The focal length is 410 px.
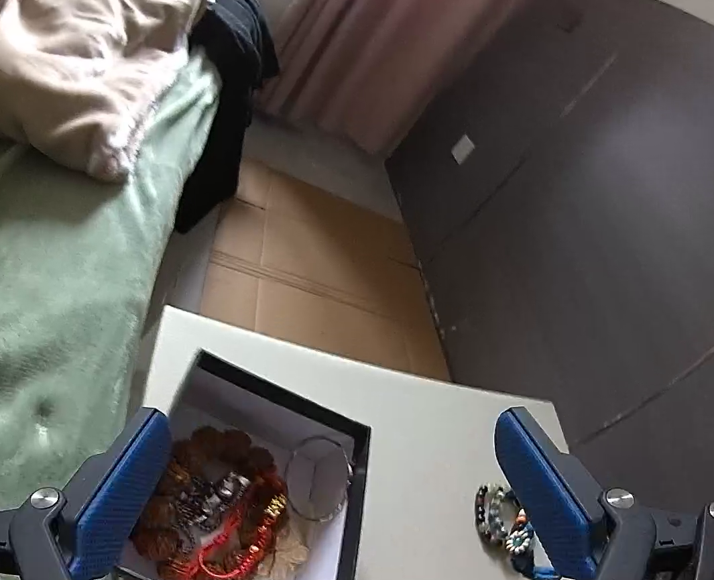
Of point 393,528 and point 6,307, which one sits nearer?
point 6,307

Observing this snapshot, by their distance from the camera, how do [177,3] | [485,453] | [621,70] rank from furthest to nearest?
[621,70] → [177,3] → [485,453]

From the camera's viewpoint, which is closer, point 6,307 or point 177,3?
point 6,307

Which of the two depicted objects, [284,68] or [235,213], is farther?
[284,68]

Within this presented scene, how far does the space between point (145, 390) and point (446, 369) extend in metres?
0.99

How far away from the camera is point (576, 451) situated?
0.71m

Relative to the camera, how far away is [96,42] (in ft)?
1.03

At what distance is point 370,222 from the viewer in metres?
1.40

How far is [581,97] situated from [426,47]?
25.88 inches

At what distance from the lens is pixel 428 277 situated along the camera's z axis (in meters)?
1.32

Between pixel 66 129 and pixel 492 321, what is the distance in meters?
0.99

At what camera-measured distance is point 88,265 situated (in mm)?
239

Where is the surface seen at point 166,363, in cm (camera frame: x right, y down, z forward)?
(-11.7, 4.5, 23.3)

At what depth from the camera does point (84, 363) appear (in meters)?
0.20

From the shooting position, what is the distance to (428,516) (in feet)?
0.88

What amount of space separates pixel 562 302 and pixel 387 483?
0.74 metres

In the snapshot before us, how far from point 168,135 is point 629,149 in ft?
3.05

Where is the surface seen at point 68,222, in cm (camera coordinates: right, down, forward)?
(-21.1, -5.1, 24.6)

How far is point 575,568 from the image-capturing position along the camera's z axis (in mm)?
63

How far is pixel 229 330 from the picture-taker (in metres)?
0.28

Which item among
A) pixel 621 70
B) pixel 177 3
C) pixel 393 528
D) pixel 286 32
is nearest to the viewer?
pixel 393 528

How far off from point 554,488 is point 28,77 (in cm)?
38.3

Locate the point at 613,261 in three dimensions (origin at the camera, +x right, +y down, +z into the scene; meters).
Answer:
(0.550, -0.062, 0.762)
